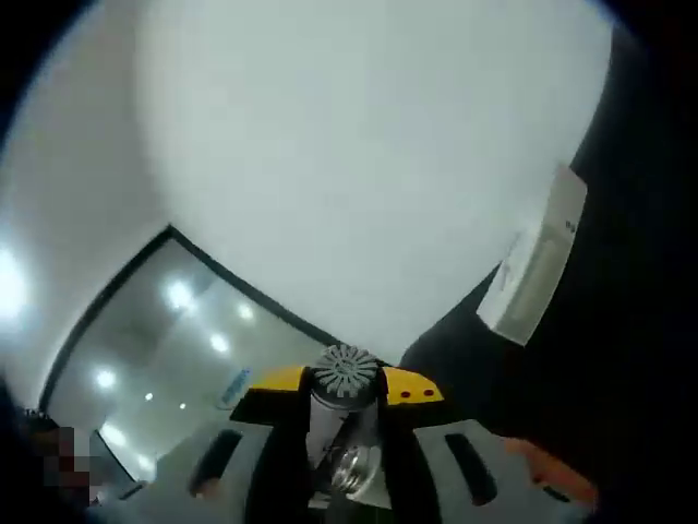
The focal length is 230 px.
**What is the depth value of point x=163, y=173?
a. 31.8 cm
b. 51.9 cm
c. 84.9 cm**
c

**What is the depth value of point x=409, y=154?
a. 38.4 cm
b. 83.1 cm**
a

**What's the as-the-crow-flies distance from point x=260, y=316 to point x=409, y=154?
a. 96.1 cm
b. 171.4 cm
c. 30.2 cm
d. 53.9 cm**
a

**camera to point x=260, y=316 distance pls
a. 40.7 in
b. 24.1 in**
a

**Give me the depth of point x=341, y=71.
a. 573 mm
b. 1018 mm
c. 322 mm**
c

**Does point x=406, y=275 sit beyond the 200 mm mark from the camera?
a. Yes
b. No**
a

